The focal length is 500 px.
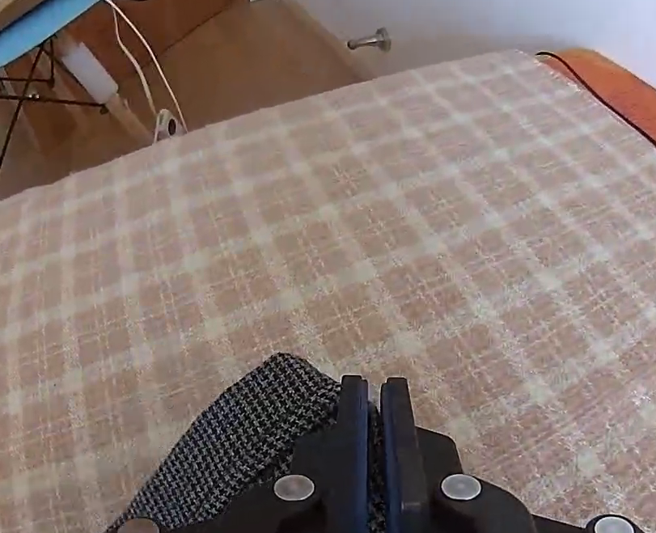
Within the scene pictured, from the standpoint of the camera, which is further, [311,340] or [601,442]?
[311,340]

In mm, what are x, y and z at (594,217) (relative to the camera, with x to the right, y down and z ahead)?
(151, -28, 253)

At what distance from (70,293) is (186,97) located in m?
0.921

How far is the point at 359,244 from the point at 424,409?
0.095 meters

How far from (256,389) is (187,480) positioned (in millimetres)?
39

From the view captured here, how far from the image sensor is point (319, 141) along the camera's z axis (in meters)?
0.316

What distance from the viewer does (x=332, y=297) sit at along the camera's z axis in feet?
0.765

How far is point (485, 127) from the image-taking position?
1.038 feet

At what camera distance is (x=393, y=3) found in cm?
76.4

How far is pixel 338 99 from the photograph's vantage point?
1.159ft

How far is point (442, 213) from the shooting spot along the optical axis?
0.864 feet

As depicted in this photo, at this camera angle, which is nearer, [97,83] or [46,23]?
[46,23]

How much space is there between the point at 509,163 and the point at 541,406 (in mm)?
161

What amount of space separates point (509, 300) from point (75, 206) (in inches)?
10.62

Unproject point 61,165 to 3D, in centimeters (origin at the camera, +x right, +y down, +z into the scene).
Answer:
(-53.3, -19.6, 87.3)

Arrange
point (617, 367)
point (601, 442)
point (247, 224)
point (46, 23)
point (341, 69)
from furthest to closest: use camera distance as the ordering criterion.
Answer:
1. point (341, 69)
2. point (46, 23)
3. point (247, 224)
4. point (617, 367)
5. point (601, 442)

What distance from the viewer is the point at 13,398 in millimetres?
207

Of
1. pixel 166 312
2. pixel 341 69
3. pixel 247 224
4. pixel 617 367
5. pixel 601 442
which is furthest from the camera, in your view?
pixel 341 69

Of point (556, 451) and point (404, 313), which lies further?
point (404, 313)

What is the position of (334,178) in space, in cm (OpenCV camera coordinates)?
(0.4, -5.2, 29.0)

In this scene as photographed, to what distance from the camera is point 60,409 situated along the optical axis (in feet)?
0.663

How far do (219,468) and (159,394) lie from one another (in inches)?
2.83

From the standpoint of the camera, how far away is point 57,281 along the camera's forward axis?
10.08 inches
